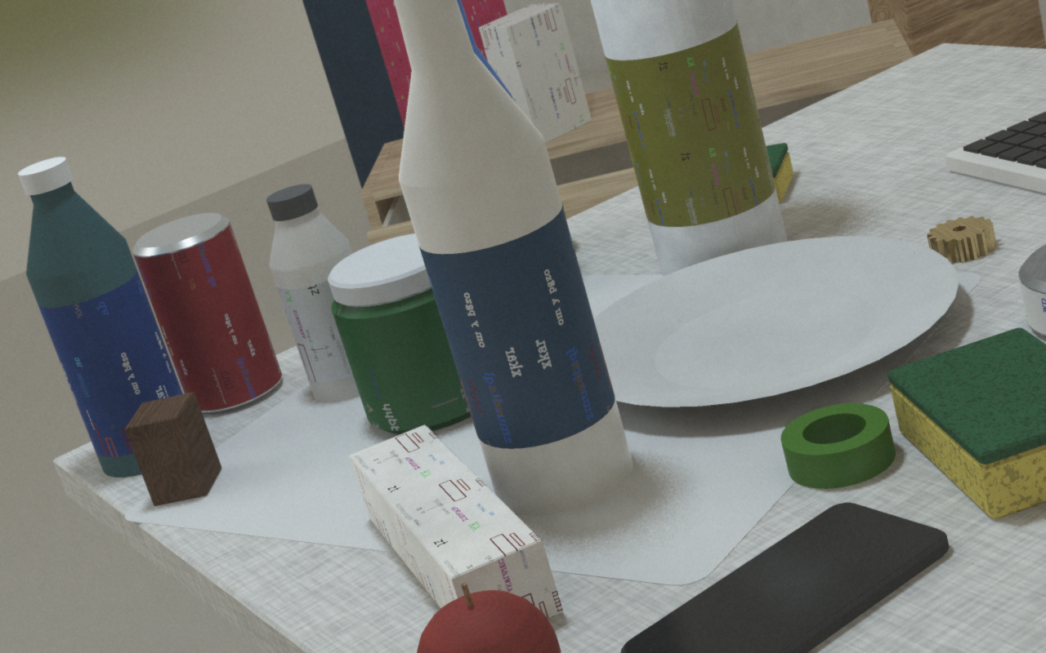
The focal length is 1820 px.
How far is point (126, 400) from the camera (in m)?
1.136
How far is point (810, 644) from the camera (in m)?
0.767
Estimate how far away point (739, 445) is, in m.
0.965
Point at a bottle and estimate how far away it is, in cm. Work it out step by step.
Pixel: (309, 288)
Endpoints: (307, 183), (318, 400)
Apparent size = √((318 − 307)² + (400 − 183)²) = 217 px
Real size ≈ 14.3 cm
Depth = focal length × real size ÷ apparent size = 1820 × 14.3 ÷ 217 = 119.9 cm
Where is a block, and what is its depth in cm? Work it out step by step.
Pixel: (173, 449)
Endpoints: (155, 400), (191, 498)
Apparent size = √((191 − 155)² + (498 − 400)²) = 104 px
Real size ≈ 6.3 cm
Depth = focal length × real size ÷ apparent size = 1820 × 6.3 ÷ 104 = 110.2 cm
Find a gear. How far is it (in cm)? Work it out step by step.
Pixel: (963, 238)
Endpoints: (929, 247), (994, 232)
Apparent size = √((994 − 929)² + (247 − 232)²) = 67 px
Real size ≈ 4.0 cm
Depth = focal length × real size ÷ apparent size = 1820 × 4.0 ÷ 67 = 108.7 cm
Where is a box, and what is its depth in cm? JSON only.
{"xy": [450, 522], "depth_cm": 87.9}
